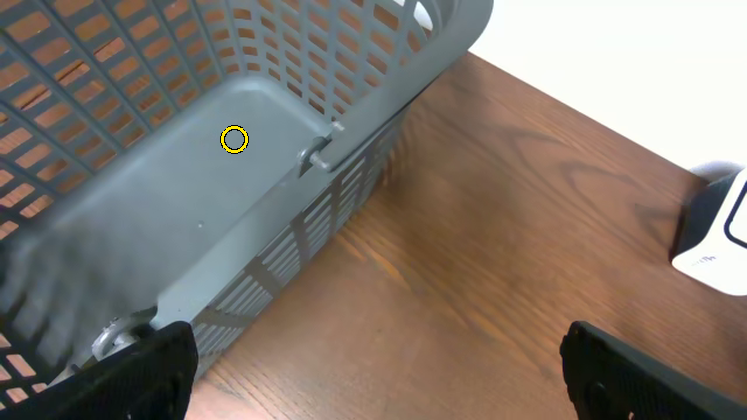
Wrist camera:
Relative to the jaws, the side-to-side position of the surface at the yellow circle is 6.6 inches to the left.
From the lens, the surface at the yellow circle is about 17.5 inches away.
